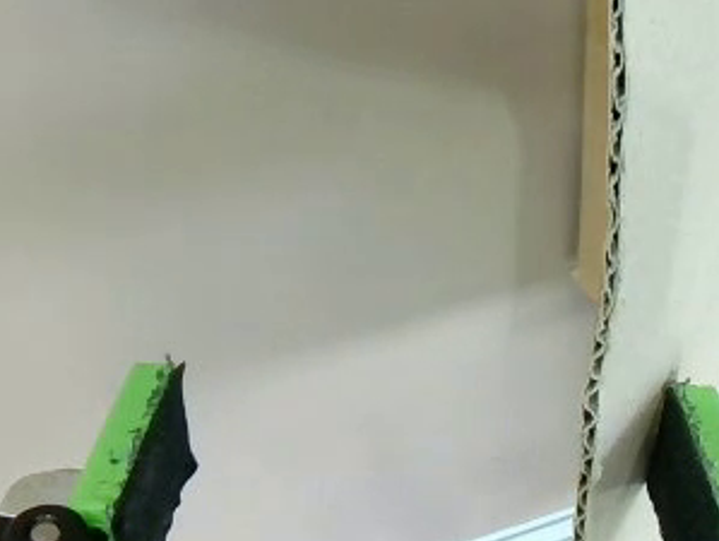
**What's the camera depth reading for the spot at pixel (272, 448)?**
~33.7 cm

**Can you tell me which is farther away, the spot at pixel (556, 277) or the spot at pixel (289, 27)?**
The spot at pixel (556, 277)

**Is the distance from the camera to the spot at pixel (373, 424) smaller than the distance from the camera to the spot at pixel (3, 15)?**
No

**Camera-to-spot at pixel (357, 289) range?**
~30.8 cm

